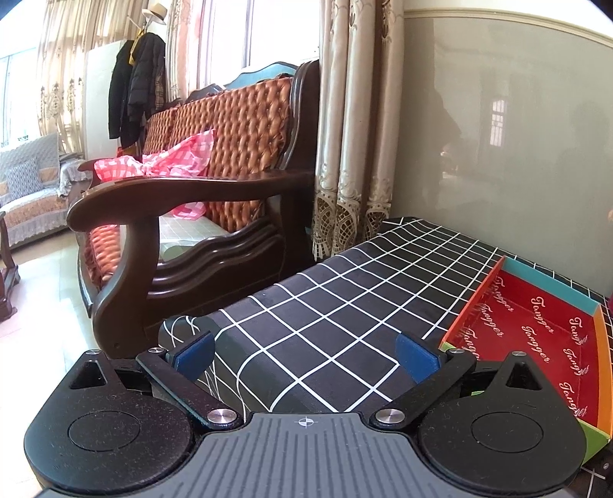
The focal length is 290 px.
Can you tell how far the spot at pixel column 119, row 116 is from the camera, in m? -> About 1.503 metres from the camera.
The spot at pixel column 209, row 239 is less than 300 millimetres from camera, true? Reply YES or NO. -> NO
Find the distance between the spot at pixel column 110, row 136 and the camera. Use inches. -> Around 60.9 inches.
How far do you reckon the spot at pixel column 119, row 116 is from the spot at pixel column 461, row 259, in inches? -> Roughly 85.7 inches.
